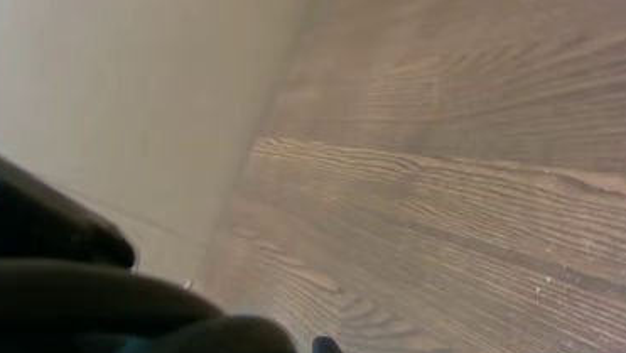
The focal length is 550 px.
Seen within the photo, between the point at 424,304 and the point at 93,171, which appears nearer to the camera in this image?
the point at 424,304

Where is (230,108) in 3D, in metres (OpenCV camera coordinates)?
(-0.157, -0.128, 1.026)

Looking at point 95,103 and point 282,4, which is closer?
point 95,103

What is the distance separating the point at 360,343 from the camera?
54.7 cm

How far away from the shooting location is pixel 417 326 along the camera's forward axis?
491 mm

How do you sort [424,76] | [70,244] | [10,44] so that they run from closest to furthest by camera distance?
[70,244] < [424,76] < [10,44]

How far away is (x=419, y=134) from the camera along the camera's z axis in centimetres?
60.8

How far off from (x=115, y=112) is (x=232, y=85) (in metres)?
0.220

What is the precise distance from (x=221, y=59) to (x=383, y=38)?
363 mm

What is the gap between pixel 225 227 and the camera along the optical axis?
99.0 centimetres

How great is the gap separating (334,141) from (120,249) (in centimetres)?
64.1

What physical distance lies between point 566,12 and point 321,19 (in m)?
0.576

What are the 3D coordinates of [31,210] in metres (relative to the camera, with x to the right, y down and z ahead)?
(-0.064, 0.008, 0.121)

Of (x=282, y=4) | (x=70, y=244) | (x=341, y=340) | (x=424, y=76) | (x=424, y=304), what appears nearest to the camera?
(x=70, y=244)

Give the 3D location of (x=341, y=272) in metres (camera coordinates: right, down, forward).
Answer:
(0.031, 0.108, 0.623)

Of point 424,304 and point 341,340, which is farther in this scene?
point 341,340

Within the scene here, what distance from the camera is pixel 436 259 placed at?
50.6cm

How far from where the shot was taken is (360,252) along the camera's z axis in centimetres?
61.0

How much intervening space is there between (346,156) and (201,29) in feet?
1.444

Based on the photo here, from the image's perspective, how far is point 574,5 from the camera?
49.2 centimetres

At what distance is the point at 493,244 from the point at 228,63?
69.2 centimetres

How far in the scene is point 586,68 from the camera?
0.453 m

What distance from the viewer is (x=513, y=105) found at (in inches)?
19.82
